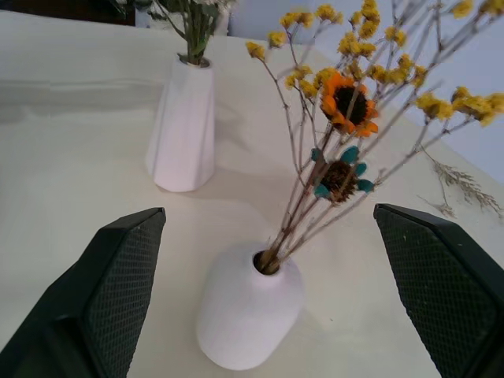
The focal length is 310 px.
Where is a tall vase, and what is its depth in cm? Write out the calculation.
Pixel: (179, 161)
Opposite edges: (179, 59), (179, 191)
Span in pixels = 191 - 59 = 132 px
Actual span ≈ 14.0 cm
Distance from the camera = focal length × actual span / span in pixels = 310 × 14.0 / 132 = 32.9 cm
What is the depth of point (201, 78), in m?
0.30
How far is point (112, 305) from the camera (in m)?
0.06
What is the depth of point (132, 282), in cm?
7.5
